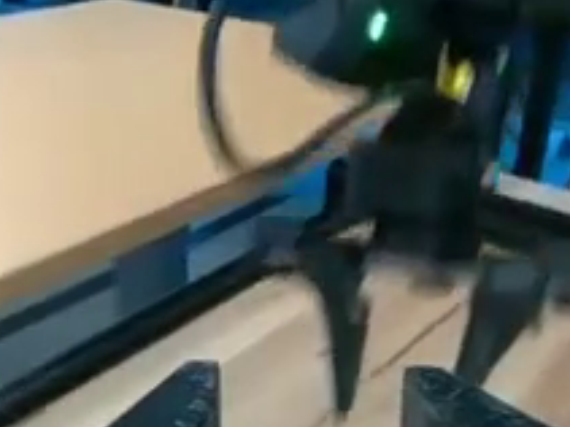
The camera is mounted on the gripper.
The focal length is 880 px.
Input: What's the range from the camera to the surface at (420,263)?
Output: roughly 17.1 inches
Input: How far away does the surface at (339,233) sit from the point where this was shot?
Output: roughly 18.1 inches
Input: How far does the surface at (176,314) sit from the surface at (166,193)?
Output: roughly 5.8 inches
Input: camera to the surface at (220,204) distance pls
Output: roughly 31.5 inches
